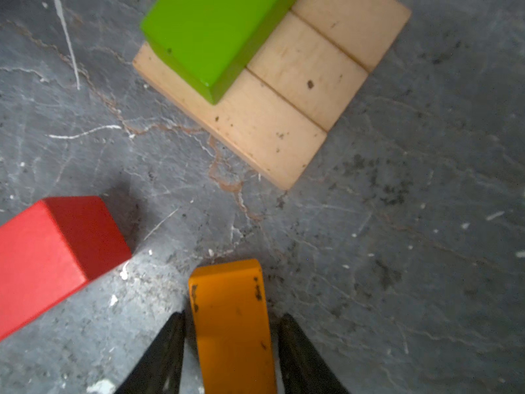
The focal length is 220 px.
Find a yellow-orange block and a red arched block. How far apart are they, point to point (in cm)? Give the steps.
Yellow-orange block: pixel (226, 290), depth: about 8.4 cm
Red arched block: pixel (60, 244), depth: about 7.0 cm
Difference across the image: about 5.6 cm
Depth difference = 8.4 - 7.0 = 1.4 cm
Straight-line distance = sqrt(difference across the image^2 + depth difference^2) = sqrt(5.6^2 + 1.4^2) = 5.8 cm
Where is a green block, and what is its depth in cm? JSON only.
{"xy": [204, 36], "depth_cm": 6.7}
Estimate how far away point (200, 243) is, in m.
0.098
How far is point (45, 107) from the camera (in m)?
0.099
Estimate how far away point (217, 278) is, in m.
0.084
